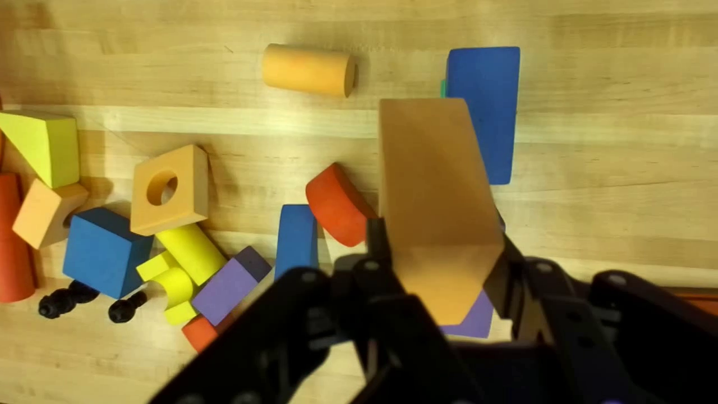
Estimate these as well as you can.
In a camera coordinate system whose z axis points into the scene, would the blue block at pixel 490,100 sit at a lower z than the natural-wood triangular block at pixel 435,173?

no

Relative to the blue block at pixel 490,100, does the natural-wood triangular block at pixel 435,173 belong to the foreground or the background of the shot?

the foreground

Suppose the blue block at pixel 490,100 moved straight down the image without any sideways drift. Would it end up in the right half of the frame?

yes

Sweeping upward from the bottom border of the picture, would the blue block at pixel 490,100 be reached before the natural-wood triangular block at pixel 435,173?

no

